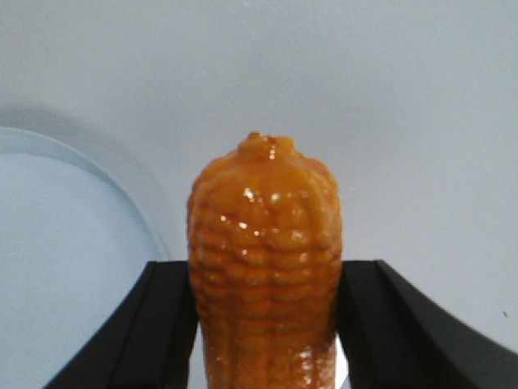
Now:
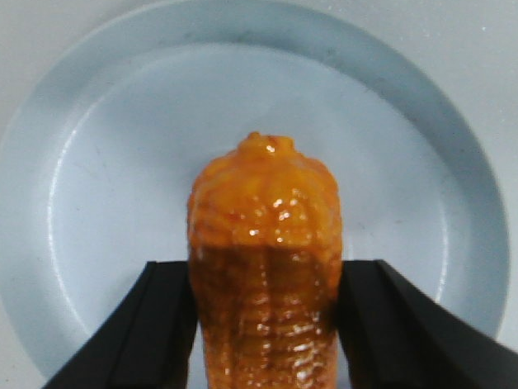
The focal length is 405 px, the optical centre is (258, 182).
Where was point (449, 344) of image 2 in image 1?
on the gripper
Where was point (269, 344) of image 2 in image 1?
moved
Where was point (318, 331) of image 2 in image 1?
moved
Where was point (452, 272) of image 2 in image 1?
[131, 257]
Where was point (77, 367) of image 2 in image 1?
on the gripper
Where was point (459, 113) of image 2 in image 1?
[93, 158]
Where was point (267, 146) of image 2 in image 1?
moved
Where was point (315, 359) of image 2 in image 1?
moved
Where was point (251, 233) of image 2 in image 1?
moved
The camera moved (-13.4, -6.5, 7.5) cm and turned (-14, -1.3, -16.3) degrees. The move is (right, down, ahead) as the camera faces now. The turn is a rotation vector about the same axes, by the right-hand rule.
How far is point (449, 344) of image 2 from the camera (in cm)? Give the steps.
Same point in image 1: it moves with the camera, so can't triangulate
Depth by eye ≈ 7.7 cm
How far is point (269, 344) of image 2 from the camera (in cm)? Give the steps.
Same point in image 1: it moved, so can't triangulate
Depth by eye ≈ 10.0 cm
